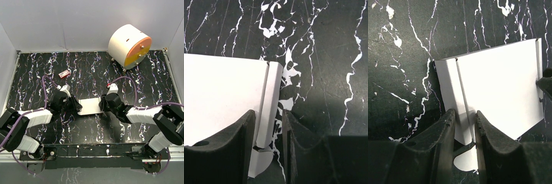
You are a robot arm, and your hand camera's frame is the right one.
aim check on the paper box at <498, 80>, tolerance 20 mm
no
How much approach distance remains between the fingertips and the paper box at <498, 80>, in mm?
Looks like 33 mm.
